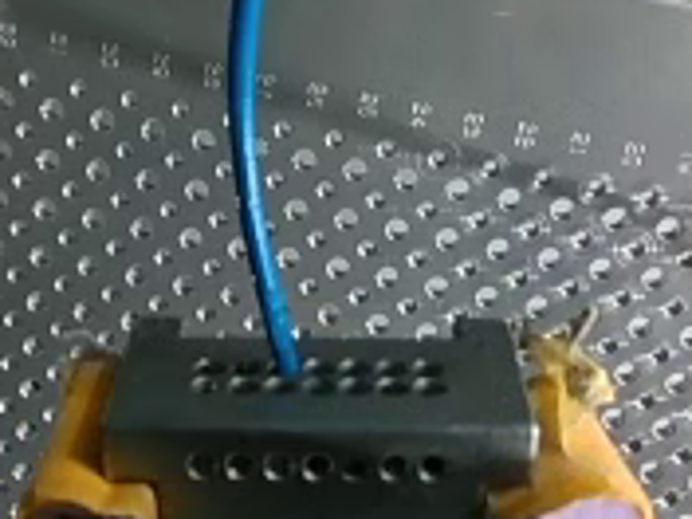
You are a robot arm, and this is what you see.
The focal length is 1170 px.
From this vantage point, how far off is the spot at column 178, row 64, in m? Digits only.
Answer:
0.446
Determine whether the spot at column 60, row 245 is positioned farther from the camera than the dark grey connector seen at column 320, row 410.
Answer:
Yes.
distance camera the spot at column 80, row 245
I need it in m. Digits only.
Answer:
0.472
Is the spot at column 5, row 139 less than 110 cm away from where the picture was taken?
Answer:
Yes.
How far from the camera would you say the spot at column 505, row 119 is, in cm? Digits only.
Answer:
44.1
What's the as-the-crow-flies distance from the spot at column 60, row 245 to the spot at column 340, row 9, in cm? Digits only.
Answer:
14.6
